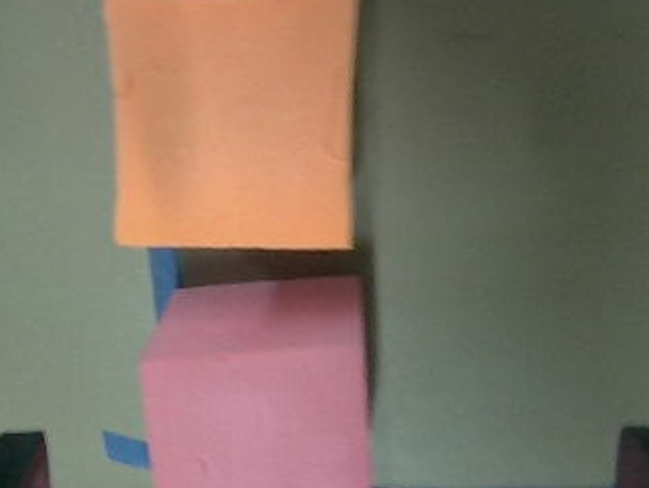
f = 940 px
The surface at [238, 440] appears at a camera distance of 10.6 in.
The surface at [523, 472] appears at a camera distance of 12.9 in.
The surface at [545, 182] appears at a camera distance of 11.7 in.
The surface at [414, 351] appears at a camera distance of 12.4 in.
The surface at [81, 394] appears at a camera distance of 12.7 in.
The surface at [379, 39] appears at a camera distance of 11.2 in.
